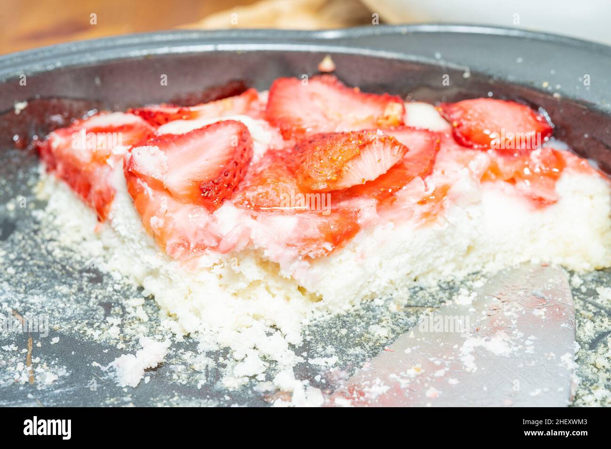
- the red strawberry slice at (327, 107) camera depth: 27 cm
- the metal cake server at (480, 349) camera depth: 23 cm
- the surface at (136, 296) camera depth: 25 cm
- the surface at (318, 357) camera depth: 23 cm
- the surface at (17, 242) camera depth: 26 cm
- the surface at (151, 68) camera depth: 28 cm
